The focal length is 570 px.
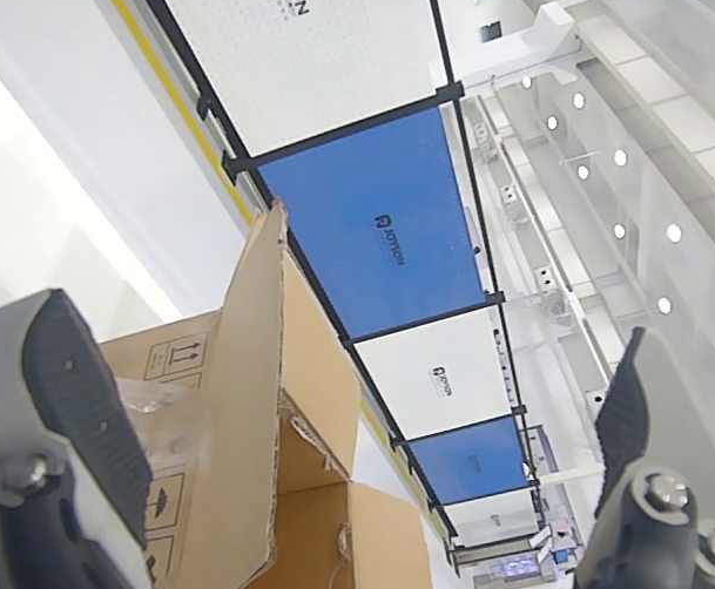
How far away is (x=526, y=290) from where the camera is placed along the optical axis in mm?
6716

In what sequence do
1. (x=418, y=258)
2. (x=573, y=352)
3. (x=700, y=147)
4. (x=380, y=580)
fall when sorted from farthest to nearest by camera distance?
(x=573, y=352)
(x=700, y=147)
(x=418, y=258)
(x=380, y=580)

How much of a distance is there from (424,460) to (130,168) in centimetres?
351.8

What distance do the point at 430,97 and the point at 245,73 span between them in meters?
0.81

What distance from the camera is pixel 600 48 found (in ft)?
20.97

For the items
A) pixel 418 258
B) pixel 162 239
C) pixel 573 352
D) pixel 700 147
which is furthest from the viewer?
pixel 573 352

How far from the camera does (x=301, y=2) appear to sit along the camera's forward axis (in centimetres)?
221.2

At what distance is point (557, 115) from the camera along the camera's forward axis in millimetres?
7571

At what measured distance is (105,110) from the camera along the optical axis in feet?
5.92

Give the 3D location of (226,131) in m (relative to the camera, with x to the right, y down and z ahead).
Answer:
(-0.606, -0.755, 2.597)

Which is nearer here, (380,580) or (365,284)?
(380,580)

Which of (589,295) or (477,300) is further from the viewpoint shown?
(589,295)

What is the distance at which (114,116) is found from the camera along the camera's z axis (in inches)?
72.64

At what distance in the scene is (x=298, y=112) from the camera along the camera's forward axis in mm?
2536

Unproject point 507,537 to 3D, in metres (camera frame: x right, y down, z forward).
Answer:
(1.545, 2.501, 5.666)

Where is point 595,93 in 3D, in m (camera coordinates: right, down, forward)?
(2.923, -2.472, 6.885)

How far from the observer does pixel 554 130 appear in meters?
7.54

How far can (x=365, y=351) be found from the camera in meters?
3.67

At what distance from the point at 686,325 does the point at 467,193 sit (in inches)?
184.67

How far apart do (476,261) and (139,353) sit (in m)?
2.90

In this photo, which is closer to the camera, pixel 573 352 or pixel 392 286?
pixel 392 286

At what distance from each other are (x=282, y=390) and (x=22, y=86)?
1397 mm

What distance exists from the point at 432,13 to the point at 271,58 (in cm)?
68.5
